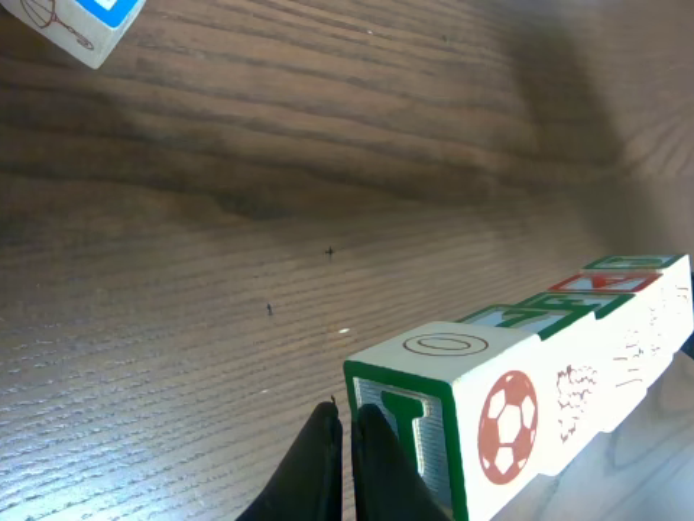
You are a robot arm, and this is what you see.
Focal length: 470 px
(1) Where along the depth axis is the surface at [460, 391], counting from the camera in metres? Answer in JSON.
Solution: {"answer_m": 0.08}
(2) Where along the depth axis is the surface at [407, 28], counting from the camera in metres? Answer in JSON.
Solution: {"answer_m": 0.25}
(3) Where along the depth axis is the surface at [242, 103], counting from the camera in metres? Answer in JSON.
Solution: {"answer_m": 0.19}
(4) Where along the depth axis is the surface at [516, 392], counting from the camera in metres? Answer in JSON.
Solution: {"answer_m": 0.09}
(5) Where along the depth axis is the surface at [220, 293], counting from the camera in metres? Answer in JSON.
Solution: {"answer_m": 0.18}
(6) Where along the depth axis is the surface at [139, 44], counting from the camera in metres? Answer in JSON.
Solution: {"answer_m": 0.16}
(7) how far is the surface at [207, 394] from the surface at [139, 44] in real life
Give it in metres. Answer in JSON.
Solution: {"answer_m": 0.13}
